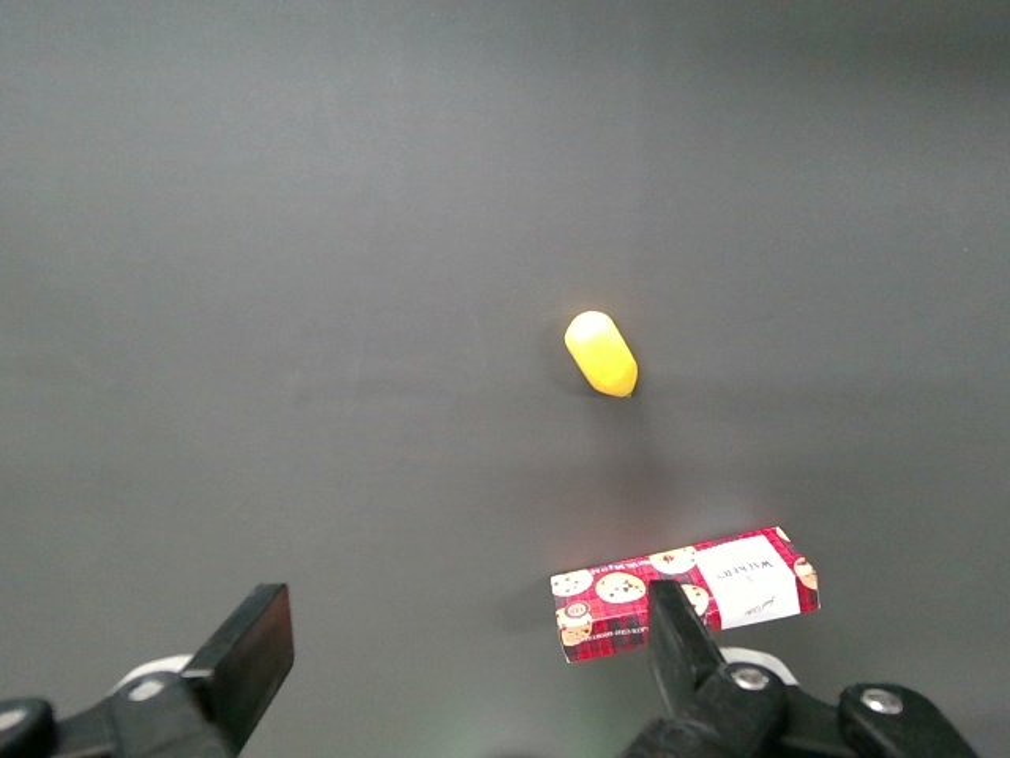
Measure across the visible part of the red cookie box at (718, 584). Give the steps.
Real size: about 25.0 cm
Edge pixels: (557, 619), (810, 565)
Size in the image = sqrt((810 - 557)^2 + (619 - 565)^2) = 259 px
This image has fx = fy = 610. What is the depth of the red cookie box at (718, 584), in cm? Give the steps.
Depth = focal length * real size / size in the image = 610 * 25.0 / 259 = 58.9 cm
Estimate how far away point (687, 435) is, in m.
0.596
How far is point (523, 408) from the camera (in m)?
0.591
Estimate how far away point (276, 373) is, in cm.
58.3
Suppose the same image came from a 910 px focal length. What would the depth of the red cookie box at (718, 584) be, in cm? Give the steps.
Depth = focal length * real size / size in the image = 910 * 25.0 / 259 = 87.8 cm
